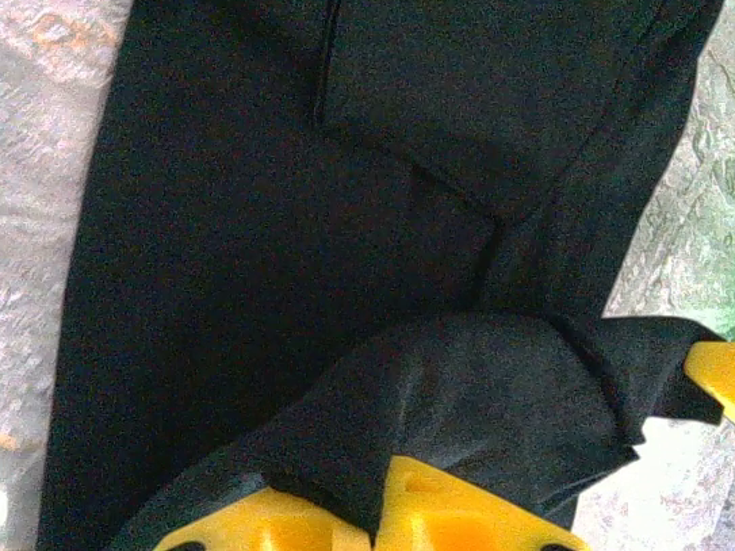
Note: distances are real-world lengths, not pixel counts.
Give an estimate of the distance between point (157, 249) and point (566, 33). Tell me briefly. Between point (157, 249) and point (566, 33), the distance is 18.6 cm.
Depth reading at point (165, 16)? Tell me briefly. Point (165, 16) appears at a camera distance of 14.5 cm.
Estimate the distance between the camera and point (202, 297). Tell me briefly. The range from the camera to point (202, 297) is 16.8 cm.
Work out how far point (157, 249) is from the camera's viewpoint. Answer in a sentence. Relative to the camera, point (157, 249) sits at a depth of 15.8 cm.
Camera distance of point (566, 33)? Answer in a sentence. The estimated depth of point (566, 33) from the camera is 22.4 cm.
